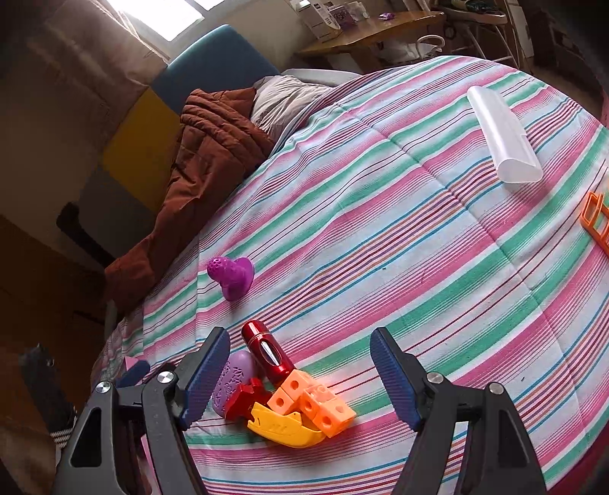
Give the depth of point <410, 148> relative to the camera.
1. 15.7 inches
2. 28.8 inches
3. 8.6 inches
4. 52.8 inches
3. 8.6 inches
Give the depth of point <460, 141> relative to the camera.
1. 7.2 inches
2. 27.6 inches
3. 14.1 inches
1. 7.2 inches
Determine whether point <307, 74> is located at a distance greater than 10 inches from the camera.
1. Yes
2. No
1. Yes
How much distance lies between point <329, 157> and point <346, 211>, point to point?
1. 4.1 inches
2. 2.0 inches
1. 4.1 inches
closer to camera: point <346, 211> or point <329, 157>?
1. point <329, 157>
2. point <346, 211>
2. point <346, 211>
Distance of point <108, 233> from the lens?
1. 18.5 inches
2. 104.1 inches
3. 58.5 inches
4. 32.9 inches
4. 32.9 inches
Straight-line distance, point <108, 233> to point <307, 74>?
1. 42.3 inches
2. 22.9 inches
1. 42.3 inches
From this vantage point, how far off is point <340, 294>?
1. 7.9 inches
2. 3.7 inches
1. 7.9 inches
